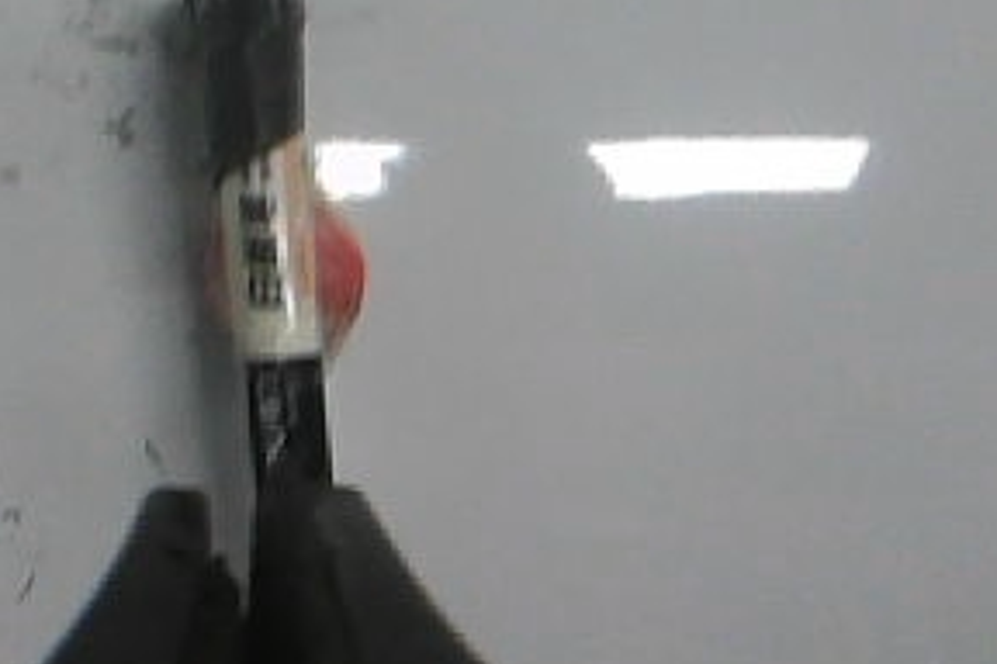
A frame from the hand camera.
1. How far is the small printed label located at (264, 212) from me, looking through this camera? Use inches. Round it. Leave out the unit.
12
